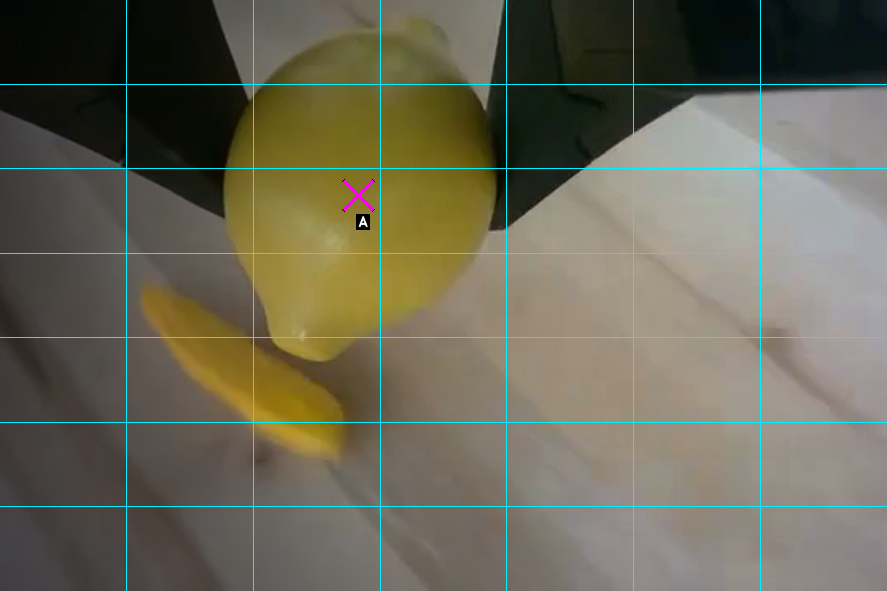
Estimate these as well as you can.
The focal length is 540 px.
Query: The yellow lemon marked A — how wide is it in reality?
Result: Something like 1.7 in.
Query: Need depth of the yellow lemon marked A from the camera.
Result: Looks like 2.9 in.
